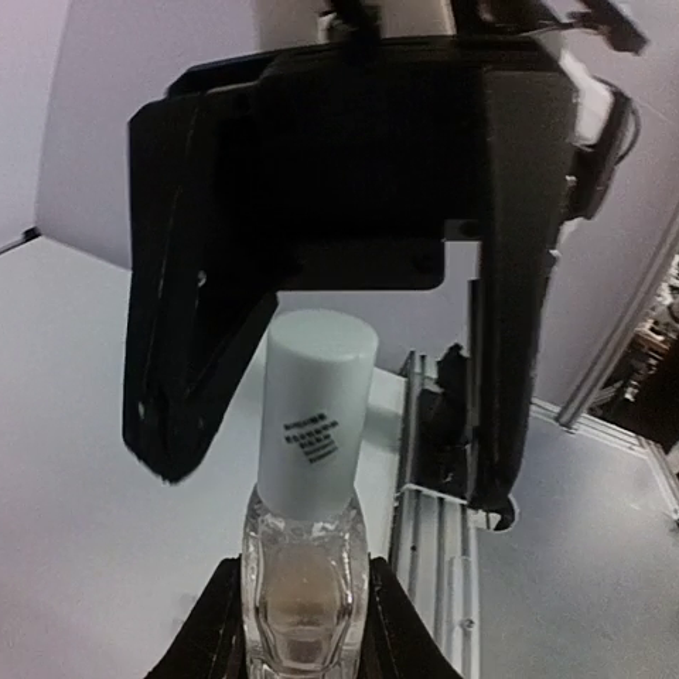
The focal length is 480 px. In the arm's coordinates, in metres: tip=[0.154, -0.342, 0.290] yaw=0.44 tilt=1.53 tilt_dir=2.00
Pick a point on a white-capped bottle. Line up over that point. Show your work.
White-capped bottle: pixel (314, 468)
Going straight down, the gripper lands: below the image
Error right in the image ~ -0.010 m
Error up in the image ~ -0.007 m (as if seen from straight overhead; perspective puts the point's pixel above the landing spot)
Image right, in the arm's axes = (cos(yaw), sin(yaw)) = (cos(0.44), sin(0.44)) = (0.905, 0.426)
Image up, in the arm's axes = (-sin(yaw), cos(yaw)) = (-0.426, 0.905)
Move = error right * image right + error up * image up = -0.010 * (0.905, 0.426) + (-0.007) * (-0.426, 0.905) = (-0.006, -0.011) m
Target = tip + move = (0.154, -0.342) + (-0.006, -0.011) = (0.148, -0.353) m
Length of the move = sqrt((-0.006)**2 + (-0.011)**2) = 0.013 m
Already lined up (within 0.02 m)? 0.013 < 0.02, so yes
